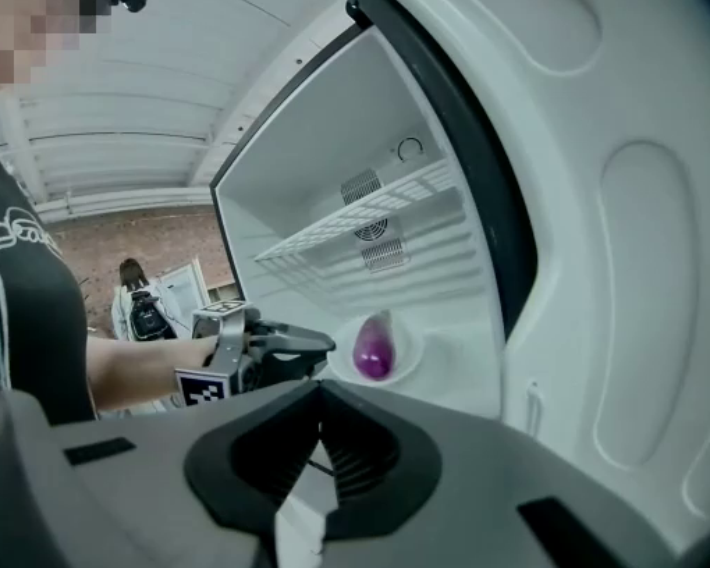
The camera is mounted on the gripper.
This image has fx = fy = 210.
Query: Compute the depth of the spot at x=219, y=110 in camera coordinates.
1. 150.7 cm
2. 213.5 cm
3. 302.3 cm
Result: 1.
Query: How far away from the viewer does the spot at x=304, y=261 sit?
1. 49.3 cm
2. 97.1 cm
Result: 1.
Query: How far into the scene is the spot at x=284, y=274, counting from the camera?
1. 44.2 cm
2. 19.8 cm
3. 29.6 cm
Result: 1.
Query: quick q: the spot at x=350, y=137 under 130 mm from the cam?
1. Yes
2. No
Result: 2.
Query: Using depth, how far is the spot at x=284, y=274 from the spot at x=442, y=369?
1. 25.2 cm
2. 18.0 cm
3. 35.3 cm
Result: 3.
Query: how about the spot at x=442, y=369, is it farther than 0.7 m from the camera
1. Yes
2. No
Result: 2.
